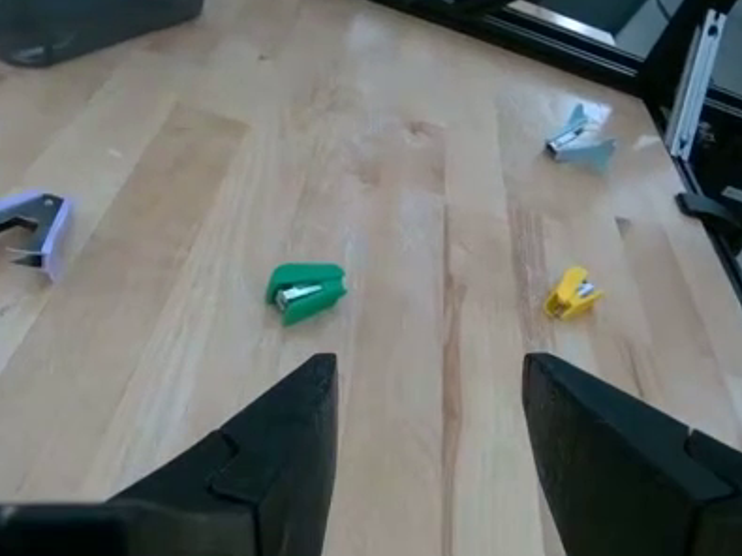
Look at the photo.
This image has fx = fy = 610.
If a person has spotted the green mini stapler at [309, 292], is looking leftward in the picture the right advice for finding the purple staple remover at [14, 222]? yes
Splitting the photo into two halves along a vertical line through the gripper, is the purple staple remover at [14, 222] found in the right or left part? left
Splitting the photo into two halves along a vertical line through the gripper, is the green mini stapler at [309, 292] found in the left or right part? left
